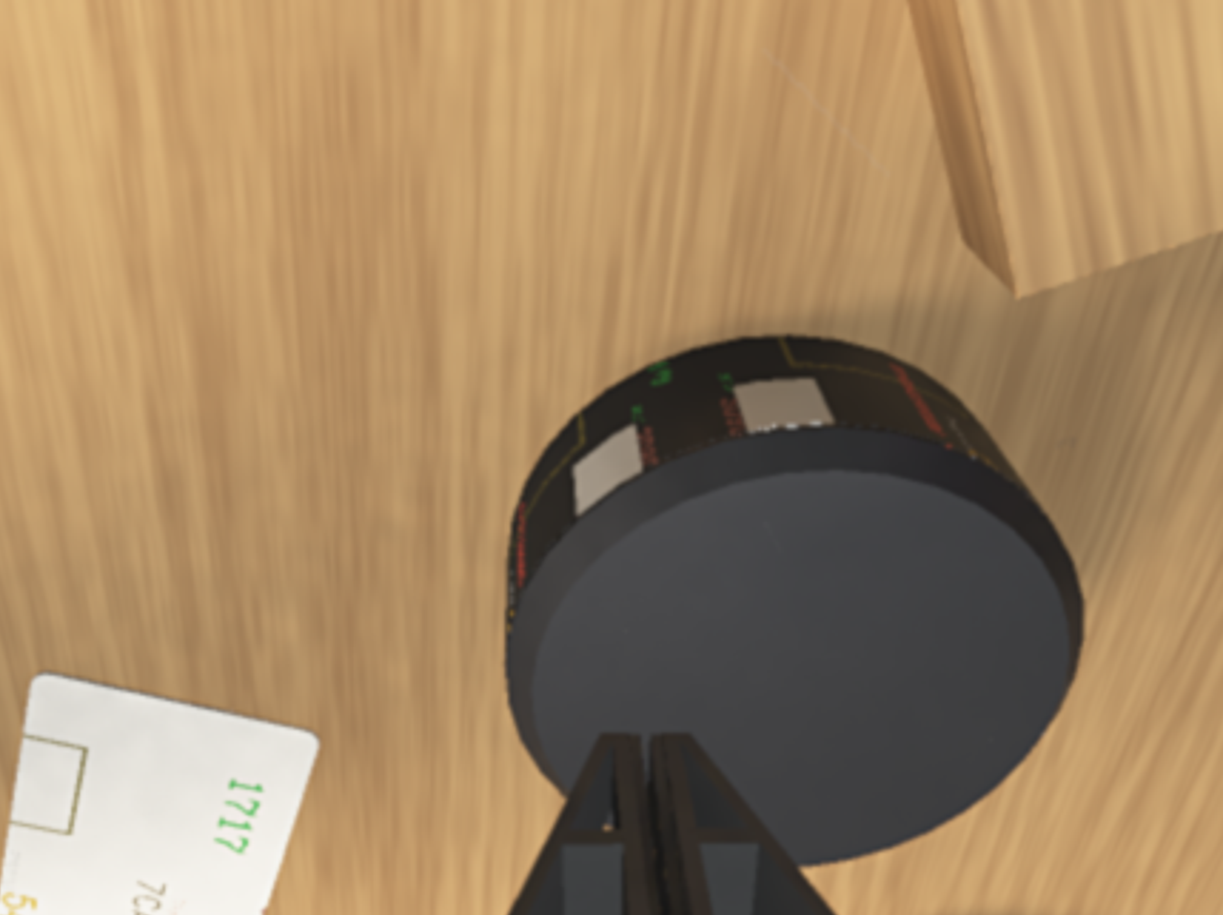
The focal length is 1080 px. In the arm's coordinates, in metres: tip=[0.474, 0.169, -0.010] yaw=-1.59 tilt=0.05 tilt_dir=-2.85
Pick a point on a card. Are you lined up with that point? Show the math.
Card: pixel (146, 833)
Where the gripper would land: (624, 604)
Error right in the picture ≈ -0.092 m
Error up in the picture ≈ -0.087 m
Picture right, in the arm's axes = (cos(yaw), sin(yaw)) = (cos(-1.59), sin(-1.59)) = (-0.019, -1.000)
Picture up, in the arm's axes = (-sin(yaw), cos(yaw)) = (1.000, -0.019)
Move = error right × picture right + error up × picture up = -0.092 × (-0.019, -1.000) + (-0.087) × (1.000, -0.019) = (-0.085, 0.094) m
Target = tip + move = (0.474, 0.169) + (-0.085, 0.094) = (0.389, 0.263) m
Distance to move = √((-0.085)² + 0.094²) = 0.127 m
Lined up (within 0.02 m)? 0.127 ≥ 0.02, so no
